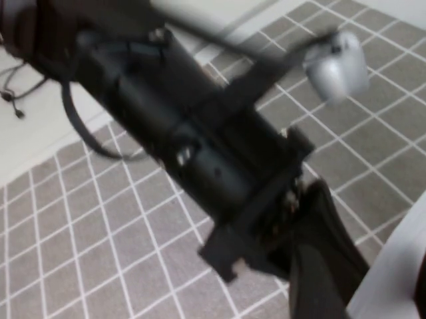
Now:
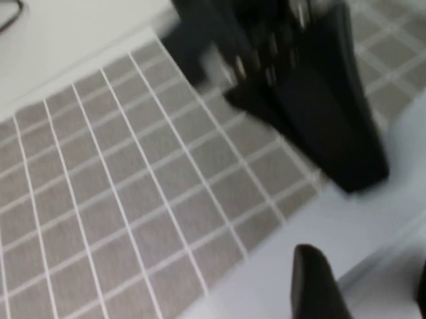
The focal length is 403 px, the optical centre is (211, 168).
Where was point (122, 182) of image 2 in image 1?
[152, 208]
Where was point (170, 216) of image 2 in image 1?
[198, 238]
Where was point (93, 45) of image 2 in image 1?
hidden
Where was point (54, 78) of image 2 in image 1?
[90, 116]
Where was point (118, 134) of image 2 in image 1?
[147, 164]
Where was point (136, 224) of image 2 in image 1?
[165, 248]
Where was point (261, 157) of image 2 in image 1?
hidden
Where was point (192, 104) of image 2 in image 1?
hidden
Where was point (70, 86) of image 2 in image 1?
[106, 125]
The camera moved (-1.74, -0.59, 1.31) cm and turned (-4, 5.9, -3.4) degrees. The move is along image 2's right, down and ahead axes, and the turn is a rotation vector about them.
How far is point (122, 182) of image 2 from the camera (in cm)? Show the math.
Same point in image 1: (152, 208)
Lens distortion: small
With the camera's turn undone = (152, 208) rotated by (4, -5.9, 3.4) degrees = (108, 175)
Parallax in x = 108 - 122 = -14 px
Pixels from centre = 108 - 211 = -103 px
Depth = (focal length · move right - pixels from centre · move ahead) / parallax = (403 · (-1.74) - (-103) · 1.31) / (-14) = (-701.22 - (-134.93)) / (-14) = -566.29 / (-14) = 40.4 cm
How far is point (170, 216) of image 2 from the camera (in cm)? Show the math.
Same point in image 1: (198, 238)
Lens distortion: small
With the camera's turn undone = (198, 238) rotated by (4, -5.9, 3.4) degrees = (153, 208)
Parallax in x = 153 - 170 = -17 px
Pixels from centre = 153 - 211 = -58 px
Depth = (focal length · move right - pixels from centre · move ahead) / parallax = (403 · (-1.74) - (-58) · 1.31) / (-17) = (-701.22 - (-75.98)) / (-17) = -625.24 / (-17) = 36.8 cm
